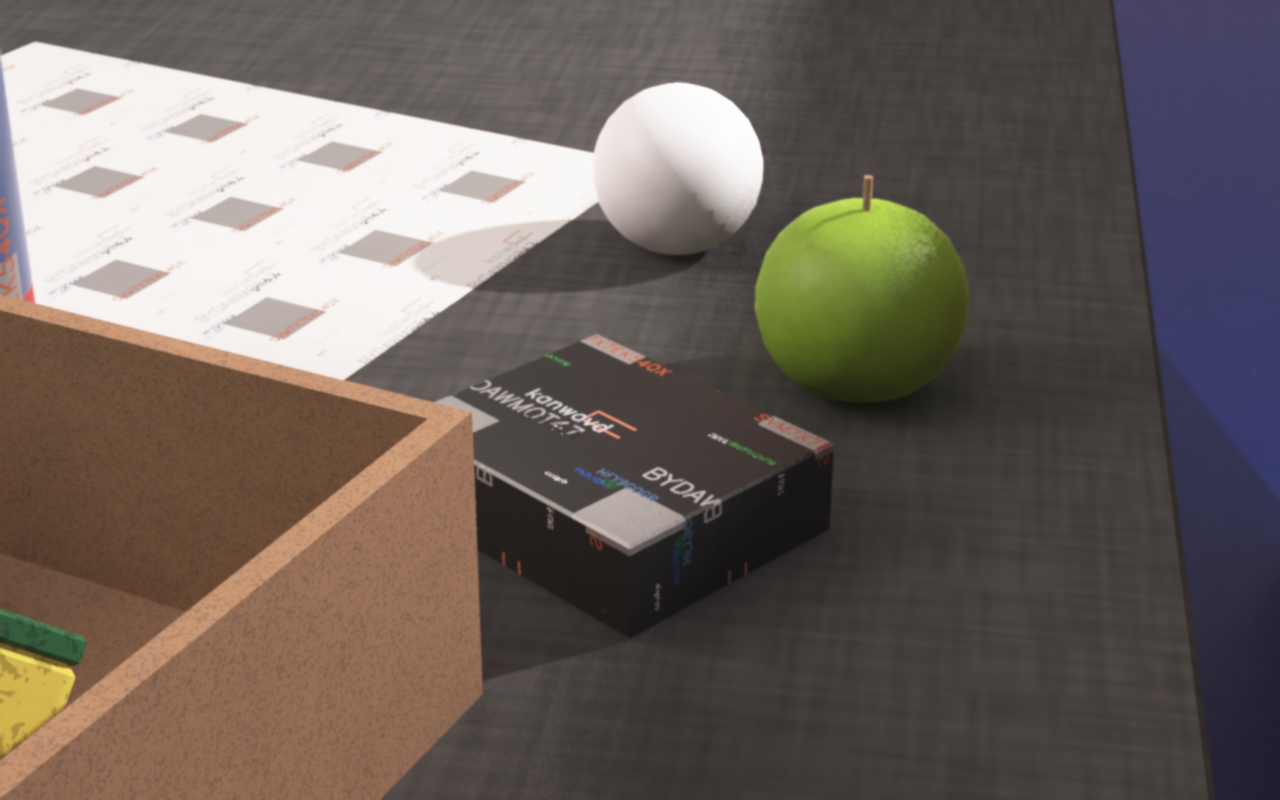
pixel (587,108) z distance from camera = 33.7 inches
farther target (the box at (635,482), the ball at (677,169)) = the ball
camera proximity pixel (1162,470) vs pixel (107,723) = pixel (107,723)
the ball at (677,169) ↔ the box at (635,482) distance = 7.1 inches
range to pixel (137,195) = 30.5 inches
